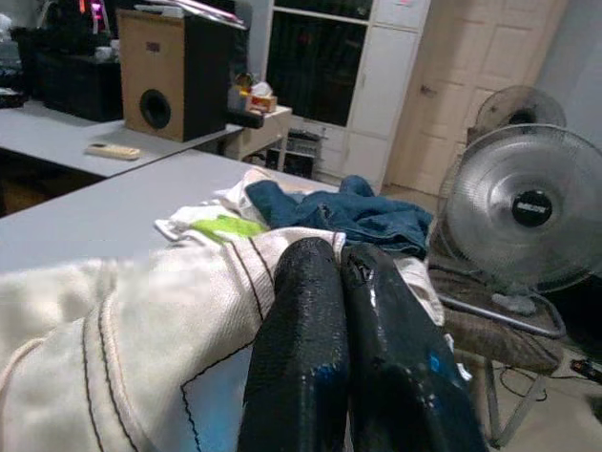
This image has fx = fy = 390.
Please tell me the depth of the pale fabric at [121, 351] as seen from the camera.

10.3 cm

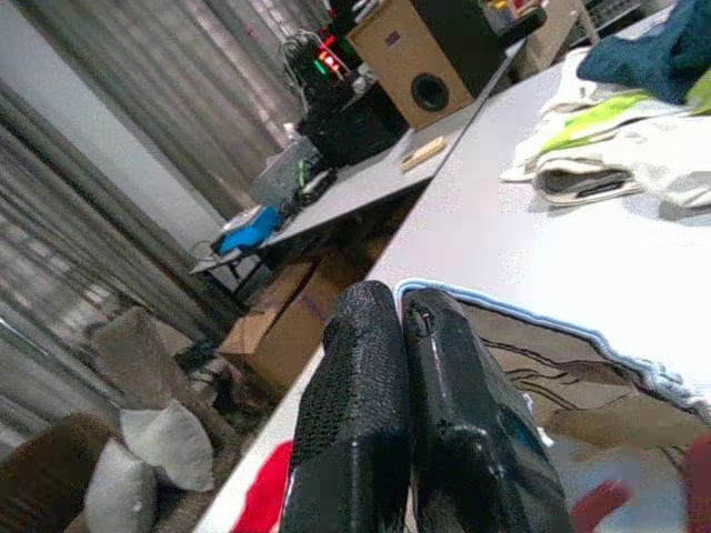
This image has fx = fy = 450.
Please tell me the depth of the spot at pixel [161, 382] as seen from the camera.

124.8 cm

